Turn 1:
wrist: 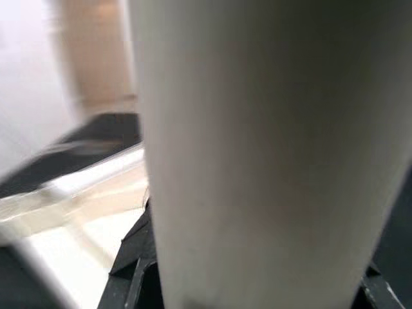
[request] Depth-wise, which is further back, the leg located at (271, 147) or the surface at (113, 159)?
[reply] the surface at (113, 159)
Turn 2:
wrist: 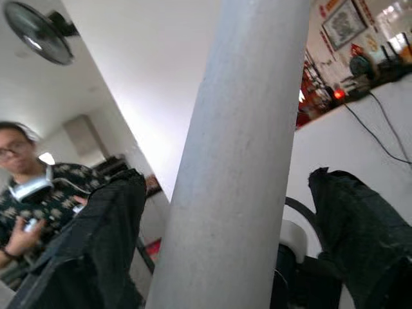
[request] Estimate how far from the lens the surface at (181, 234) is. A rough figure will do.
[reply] 0.08 m
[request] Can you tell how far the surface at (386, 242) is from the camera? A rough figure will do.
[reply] 0.06 m
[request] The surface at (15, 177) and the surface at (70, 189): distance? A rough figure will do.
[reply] 0.20 m
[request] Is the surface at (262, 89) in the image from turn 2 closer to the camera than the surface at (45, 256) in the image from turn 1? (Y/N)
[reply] Y
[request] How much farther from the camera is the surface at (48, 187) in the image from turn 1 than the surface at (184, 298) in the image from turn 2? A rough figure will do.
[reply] 0.27 m
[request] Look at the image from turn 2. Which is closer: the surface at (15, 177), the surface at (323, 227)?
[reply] the surface at (323, 227)
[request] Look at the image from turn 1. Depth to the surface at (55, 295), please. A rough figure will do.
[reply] 0.22 m
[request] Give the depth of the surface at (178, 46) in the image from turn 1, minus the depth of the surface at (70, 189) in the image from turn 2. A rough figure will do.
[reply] -1.00 m
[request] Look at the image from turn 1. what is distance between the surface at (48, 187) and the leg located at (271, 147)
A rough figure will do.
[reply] 0.37 m
